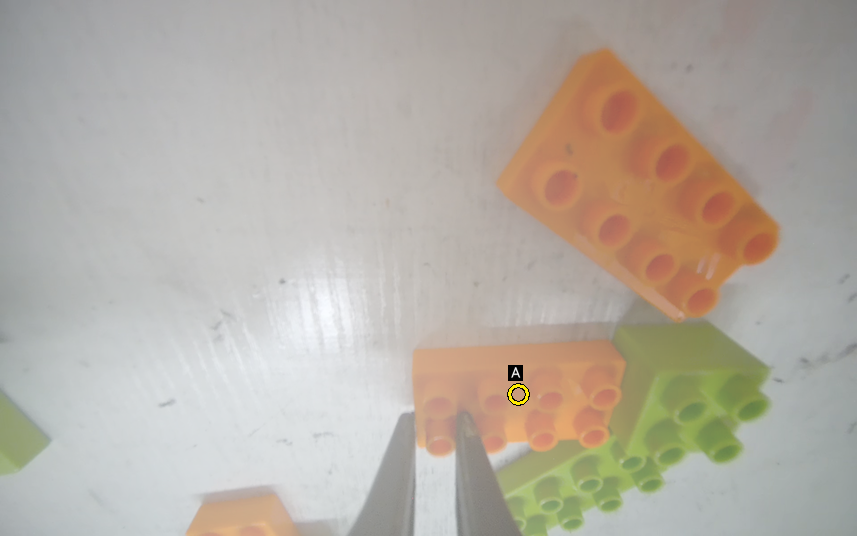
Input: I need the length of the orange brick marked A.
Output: 6.2 centimeters
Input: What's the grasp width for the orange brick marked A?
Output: 3.1 centimeters
